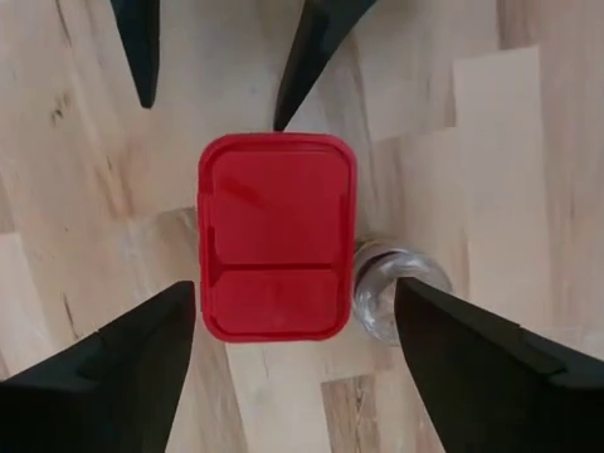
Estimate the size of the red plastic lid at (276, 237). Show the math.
Physical size ~ 6.5 cm
Edges: (276, 132), (276, 341)
Size in pixels = 341 - 132 = 209 px
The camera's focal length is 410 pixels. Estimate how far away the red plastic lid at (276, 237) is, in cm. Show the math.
Depth = focal length * physical size / size in pixels = 410 * 6.5 / 209 = 12.8 cm
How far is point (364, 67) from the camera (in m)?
0.195
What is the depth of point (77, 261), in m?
0.205
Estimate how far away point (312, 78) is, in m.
0.160
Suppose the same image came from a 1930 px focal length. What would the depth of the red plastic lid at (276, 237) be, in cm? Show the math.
Depth = focal length * physical size / size in pixels = 1930 * 6.5 / 209 = 60.0 cm
